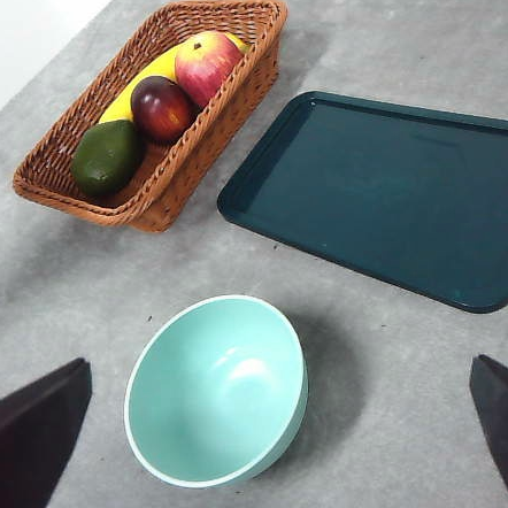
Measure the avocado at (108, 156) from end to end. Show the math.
Real size ≈ 7.4 cm
Opposite edges: (72, 175), (140, 141)
Size in the image = √((140 − 72)² + (175 − 141)²) = 76 px
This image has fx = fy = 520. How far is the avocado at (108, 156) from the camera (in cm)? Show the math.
Depth = focal length × real size ÷ size in the image = 520 × 7.4 ÷ 76 = 50.6 cm
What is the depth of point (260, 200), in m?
0.46
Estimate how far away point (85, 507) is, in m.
0.36
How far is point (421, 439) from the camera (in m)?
0.31
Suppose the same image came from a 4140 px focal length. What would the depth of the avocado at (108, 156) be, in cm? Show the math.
Depth = focal length × real size ÷ size in the image = 4140 × 7.4 ÷ 76 = 403.1 cm
